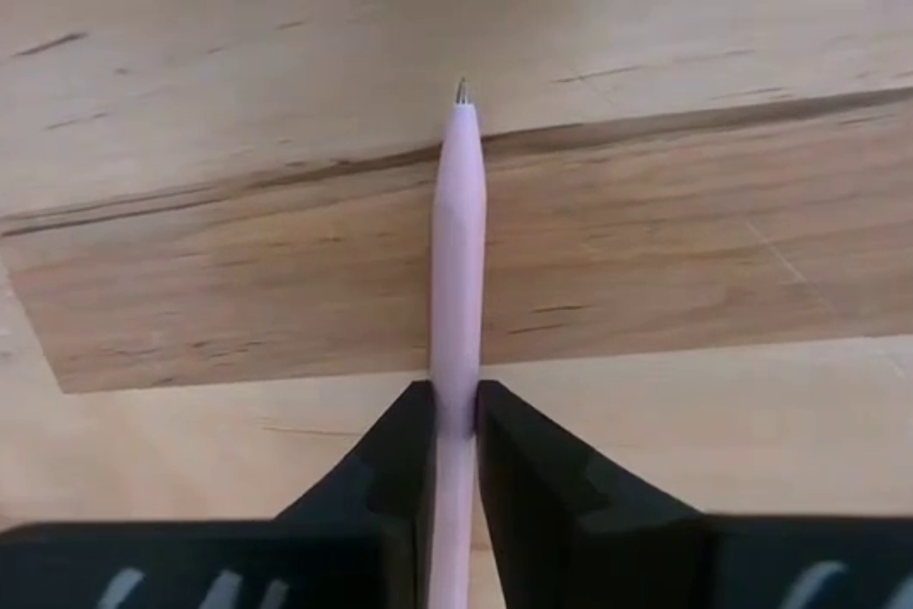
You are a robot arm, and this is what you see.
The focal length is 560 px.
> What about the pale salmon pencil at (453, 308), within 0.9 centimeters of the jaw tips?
No.
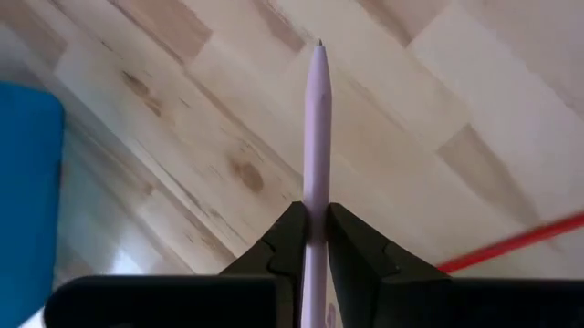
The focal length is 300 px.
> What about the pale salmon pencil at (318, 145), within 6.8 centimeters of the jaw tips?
Yes.
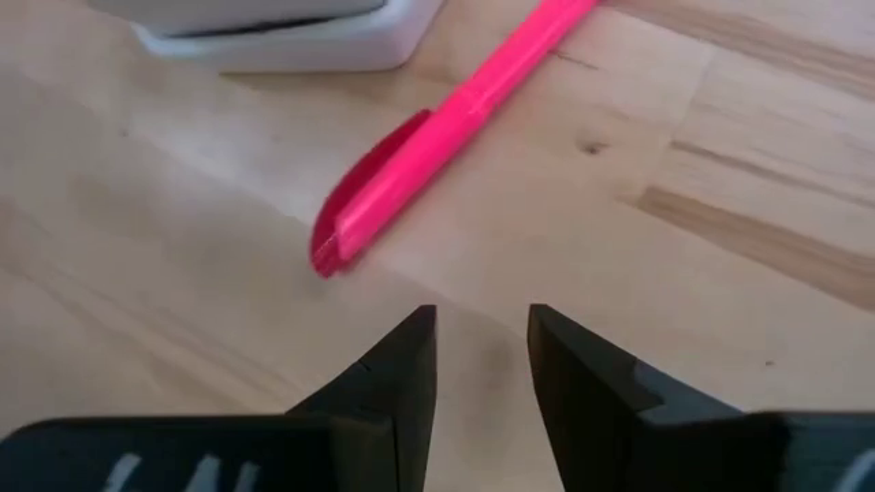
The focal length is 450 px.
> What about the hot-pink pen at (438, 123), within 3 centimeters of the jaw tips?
No.
